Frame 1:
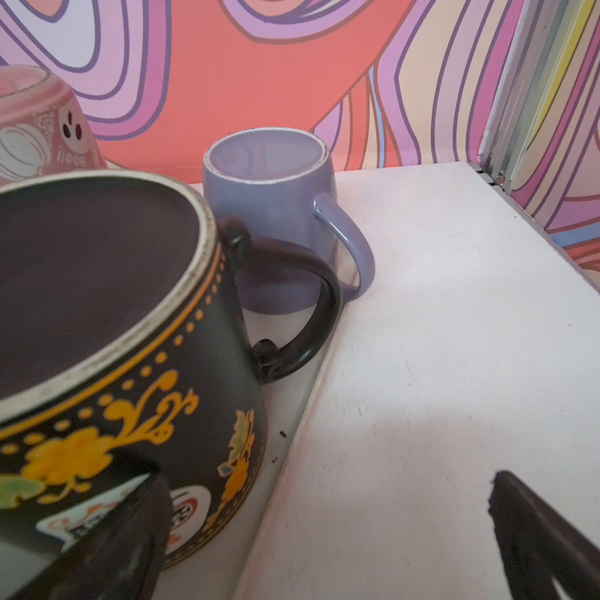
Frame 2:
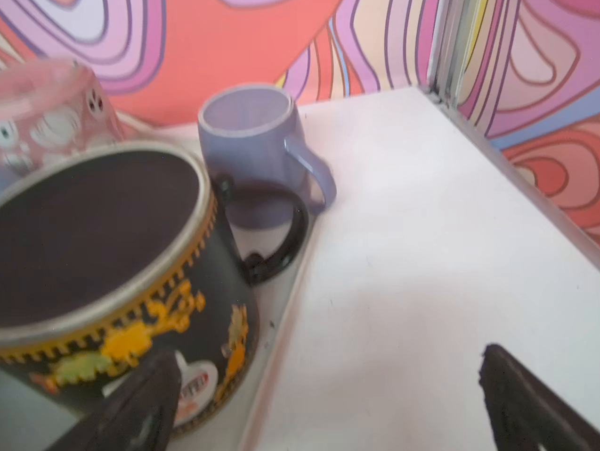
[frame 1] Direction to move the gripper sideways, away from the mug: right.
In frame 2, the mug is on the left.
